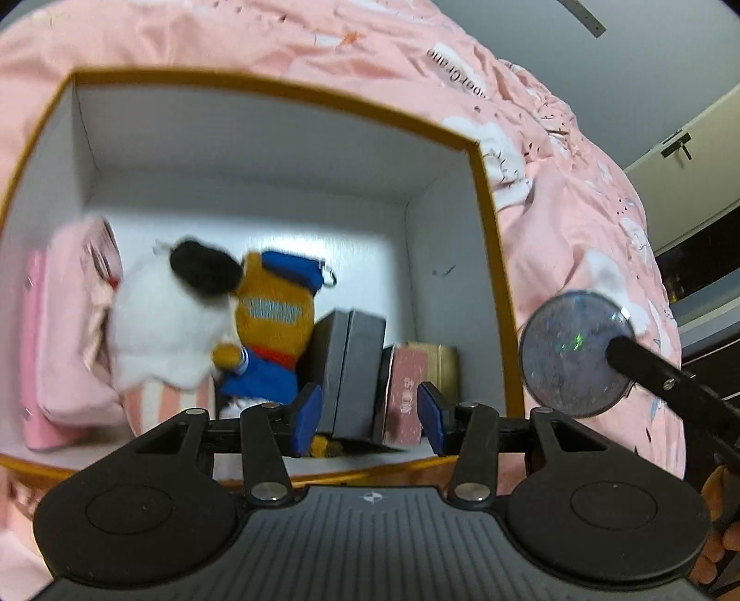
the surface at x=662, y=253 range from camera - 198.0 cm.
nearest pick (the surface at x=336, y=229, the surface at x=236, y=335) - The surface at x=236, y=335.
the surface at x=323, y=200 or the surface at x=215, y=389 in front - The surface at x=215, y=389.
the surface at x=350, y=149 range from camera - 24.7 cm.
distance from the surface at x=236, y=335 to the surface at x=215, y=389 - 3.3 cm.
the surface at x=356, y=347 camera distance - 19.7 cm.
